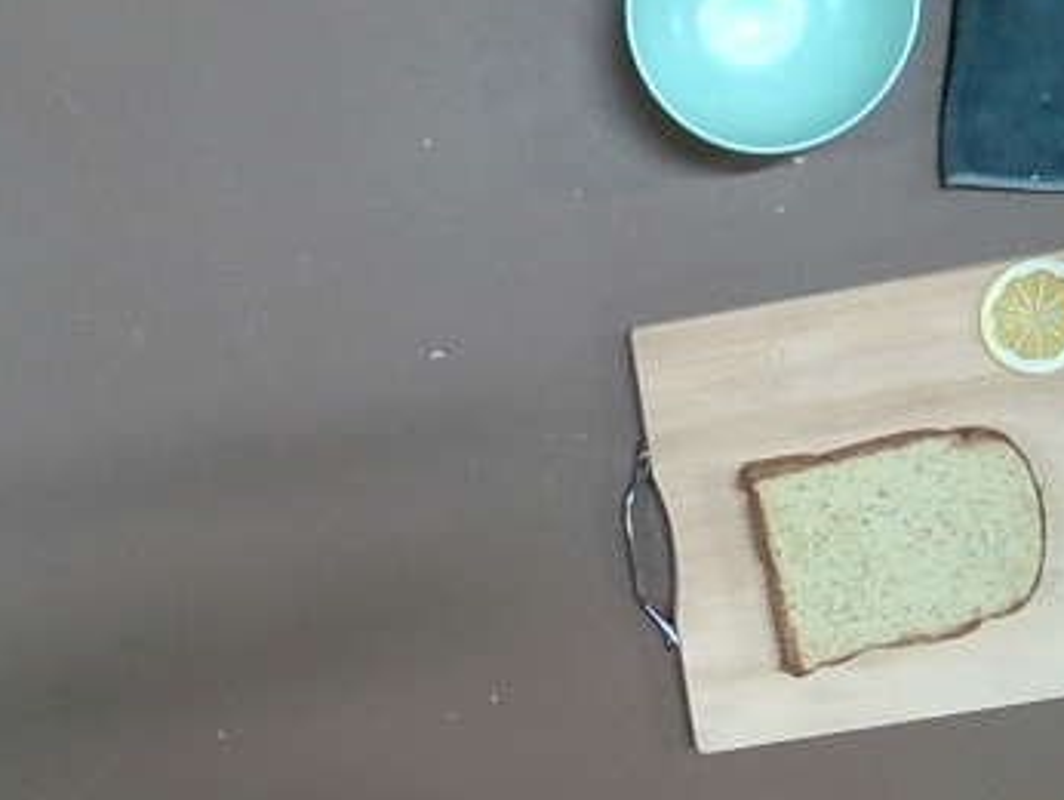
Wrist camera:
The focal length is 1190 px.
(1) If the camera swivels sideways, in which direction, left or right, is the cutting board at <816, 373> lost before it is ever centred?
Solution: left
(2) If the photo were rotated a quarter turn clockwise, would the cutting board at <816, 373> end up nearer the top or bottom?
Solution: bottom
